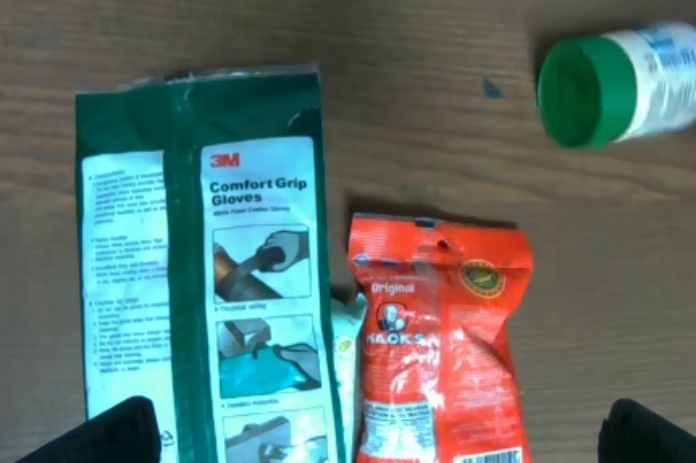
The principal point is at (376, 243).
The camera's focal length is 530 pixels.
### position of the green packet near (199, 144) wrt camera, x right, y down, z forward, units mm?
(-96, -53, 283)

